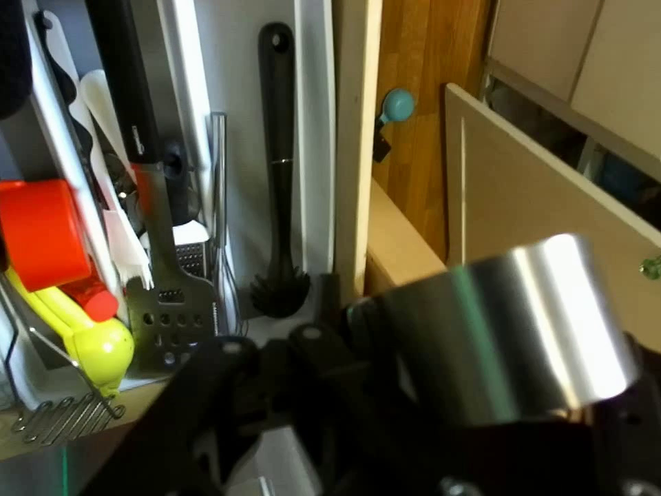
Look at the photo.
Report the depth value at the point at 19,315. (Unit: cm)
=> Approximately 49.8 cm
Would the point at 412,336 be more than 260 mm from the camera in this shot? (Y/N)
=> N
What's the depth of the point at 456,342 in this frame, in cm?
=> Approximately 10.3 cm
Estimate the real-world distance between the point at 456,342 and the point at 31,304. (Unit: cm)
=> Approximately 49.1 cm
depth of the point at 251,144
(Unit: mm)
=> Approximately 487 mm
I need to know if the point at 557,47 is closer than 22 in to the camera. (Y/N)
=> N
